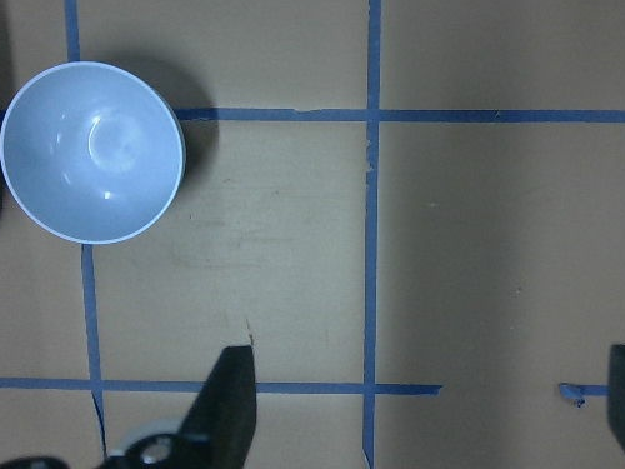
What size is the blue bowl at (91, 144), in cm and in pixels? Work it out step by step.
True span ≈ 13.4 cm
Edges: (12, 100), (168, 204)
Span in pixels = √((168 − 12)² + (204 − 100)²) = 187 px
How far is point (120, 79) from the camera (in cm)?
43.5
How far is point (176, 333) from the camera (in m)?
0.505
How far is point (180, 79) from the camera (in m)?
0.472
